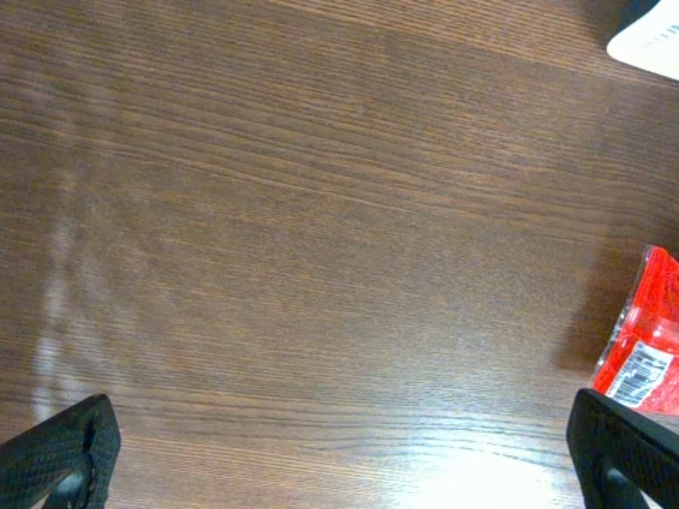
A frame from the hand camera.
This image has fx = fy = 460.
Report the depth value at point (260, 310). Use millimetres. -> 297
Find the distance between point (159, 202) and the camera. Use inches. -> 11.1
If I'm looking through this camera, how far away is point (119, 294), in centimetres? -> 28.9
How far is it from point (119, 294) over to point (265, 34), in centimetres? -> 18.3
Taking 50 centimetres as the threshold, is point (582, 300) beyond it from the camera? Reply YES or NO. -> NO.
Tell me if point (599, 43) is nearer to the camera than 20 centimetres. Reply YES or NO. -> NO.
